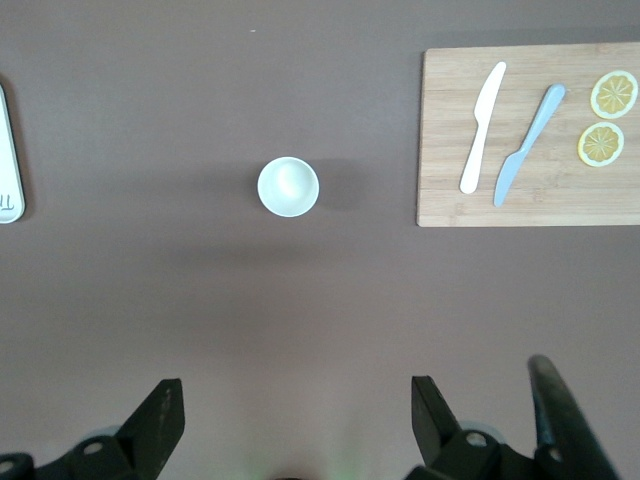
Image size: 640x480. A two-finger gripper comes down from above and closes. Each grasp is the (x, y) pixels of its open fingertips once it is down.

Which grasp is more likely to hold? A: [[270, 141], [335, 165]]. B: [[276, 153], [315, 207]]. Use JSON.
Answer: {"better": "B", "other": "slips"}

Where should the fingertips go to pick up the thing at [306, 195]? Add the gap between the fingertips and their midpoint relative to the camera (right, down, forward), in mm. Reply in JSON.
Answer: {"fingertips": [[271, 158], [314, 207]], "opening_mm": 90, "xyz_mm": [-41, -82, 543]}

